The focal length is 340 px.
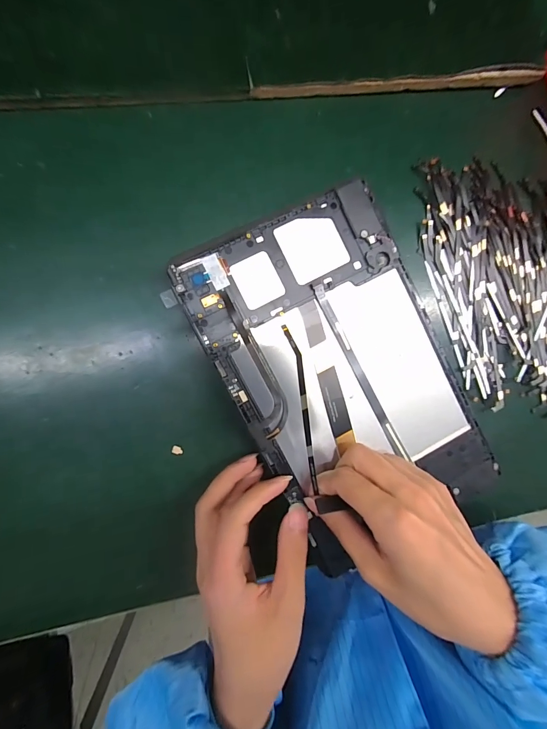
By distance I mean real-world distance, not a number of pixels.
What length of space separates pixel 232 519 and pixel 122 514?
9.7 cm

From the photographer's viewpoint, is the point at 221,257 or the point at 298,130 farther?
the point at 298,130

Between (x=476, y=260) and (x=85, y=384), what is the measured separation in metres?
0.311

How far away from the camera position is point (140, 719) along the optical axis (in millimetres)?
242

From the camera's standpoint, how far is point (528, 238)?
0.283m

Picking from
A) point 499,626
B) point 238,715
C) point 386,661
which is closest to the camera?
point 499,626

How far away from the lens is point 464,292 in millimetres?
275

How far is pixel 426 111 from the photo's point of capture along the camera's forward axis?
271mm

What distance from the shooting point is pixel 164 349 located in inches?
9.68

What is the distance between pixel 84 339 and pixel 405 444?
23.8 cm

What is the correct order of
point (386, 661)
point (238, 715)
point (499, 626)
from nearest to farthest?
point (499, 626) → point (238, 715) → point (386, 661)

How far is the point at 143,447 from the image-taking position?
0.247 meters

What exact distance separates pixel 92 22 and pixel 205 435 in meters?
0.289

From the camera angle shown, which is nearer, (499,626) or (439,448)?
(499,626)

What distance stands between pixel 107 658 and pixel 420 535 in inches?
31.62

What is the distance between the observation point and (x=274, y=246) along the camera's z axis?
23.1 cm

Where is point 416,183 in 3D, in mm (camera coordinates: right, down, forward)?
(113, -142, 269)

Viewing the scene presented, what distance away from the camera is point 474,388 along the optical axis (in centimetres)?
27.8

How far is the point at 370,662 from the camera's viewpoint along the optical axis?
0.229 metres

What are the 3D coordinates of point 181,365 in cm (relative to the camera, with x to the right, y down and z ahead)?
(-6.6, 0.1, 24.7)

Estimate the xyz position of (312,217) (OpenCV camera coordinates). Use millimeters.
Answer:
(26, -101, 235)

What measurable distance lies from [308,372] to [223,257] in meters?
0.095

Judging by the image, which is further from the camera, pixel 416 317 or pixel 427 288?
pixel 427 288
